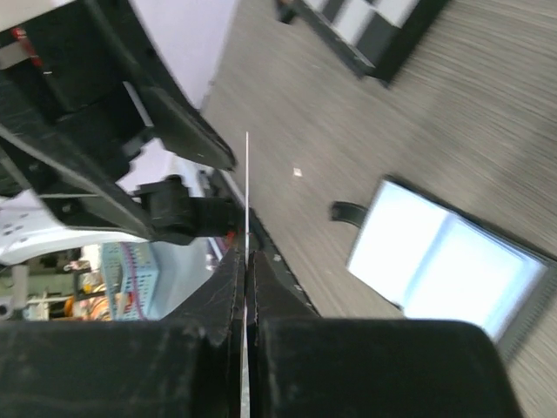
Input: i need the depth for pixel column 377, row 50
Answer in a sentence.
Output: The distance from the camera to pixel column 377, row 50 is 32.9cm.
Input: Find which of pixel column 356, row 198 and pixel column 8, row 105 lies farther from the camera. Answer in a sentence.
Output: Given pixel column 356, row 198 and pixel column 8, row 105, the farther one from the lens is pixel column 356, row 198.
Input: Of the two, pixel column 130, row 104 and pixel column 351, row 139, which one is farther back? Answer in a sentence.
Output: Of pixel column 130, row 104 and pixel column 351, row 139, the one with the larger depth is pixel column 351, row 139.
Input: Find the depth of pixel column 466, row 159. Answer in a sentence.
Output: Looking through the camera, pixel column 466, row 159 is about 30.2cm away.
